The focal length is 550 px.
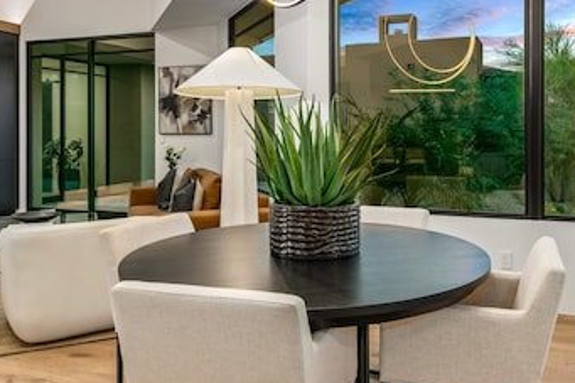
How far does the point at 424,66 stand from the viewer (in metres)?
3.87

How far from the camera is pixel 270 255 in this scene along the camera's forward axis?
6.68ft

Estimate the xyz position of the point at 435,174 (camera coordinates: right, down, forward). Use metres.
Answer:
(1.08, -0.13, 3.92)

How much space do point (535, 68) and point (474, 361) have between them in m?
2.45

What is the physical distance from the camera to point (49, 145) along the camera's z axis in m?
7.43

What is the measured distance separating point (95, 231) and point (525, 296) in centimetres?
236

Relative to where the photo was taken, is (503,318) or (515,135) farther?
(515,135)

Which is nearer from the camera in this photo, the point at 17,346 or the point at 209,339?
the point at 209,339

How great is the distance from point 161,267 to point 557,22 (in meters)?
3.00

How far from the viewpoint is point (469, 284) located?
5.30 ft

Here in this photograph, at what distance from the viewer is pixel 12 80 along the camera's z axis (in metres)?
7.36

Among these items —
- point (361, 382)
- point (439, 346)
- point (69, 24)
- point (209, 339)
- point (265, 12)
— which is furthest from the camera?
point (69, 24)

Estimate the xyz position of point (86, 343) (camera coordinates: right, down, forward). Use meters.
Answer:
(-1.10, 0.83, 3.25)

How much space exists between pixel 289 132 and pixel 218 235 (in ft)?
2.27

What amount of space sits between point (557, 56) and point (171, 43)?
4.46 m

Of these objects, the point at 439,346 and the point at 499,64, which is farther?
the point at 499,64

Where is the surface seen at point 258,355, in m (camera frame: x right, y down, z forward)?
(-0.06, 0.39, 1.39)

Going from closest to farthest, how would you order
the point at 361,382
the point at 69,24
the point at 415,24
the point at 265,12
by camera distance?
the point at 361,382 < the point at 415,24 < the point at 265,12 < the point at 69,24

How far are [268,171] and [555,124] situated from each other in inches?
94.3

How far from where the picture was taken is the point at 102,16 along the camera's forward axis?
674 cm

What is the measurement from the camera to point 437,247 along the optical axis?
82.5 inches

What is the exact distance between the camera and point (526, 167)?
11.7 ft

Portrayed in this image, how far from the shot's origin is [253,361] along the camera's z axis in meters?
1.41
